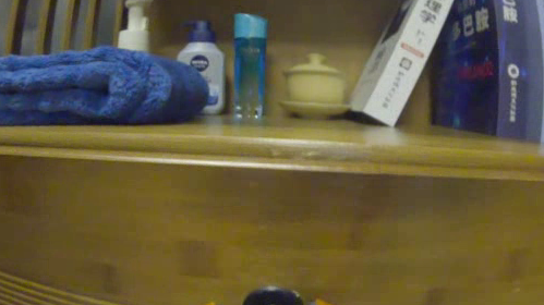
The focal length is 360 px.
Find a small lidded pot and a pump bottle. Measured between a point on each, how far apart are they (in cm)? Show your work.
Small lidded pot: at (314, 84), depth: about 37.8 cm
Pump bottle: at (135, 26), depth: about 41.2 cm
Offset across the image: about 25.4 cm
Depth offset = 41.2 - 37.8 = 3.4 cm
Total distance = sqrt(offset across the image^2 + depth offset^2) = sqrt(25.4^2 + 3.4^2) = 25.6 cm
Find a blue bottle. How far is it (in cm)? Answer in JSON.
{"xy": [249, 65], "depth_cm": 40.4}
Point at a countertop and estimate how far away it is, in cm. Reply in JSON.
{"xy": [324, 147], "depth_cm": 14.5}
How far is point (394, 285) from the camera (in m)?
0.15
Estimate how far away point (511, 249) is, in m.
0.15
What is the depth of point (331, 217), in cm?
14.7
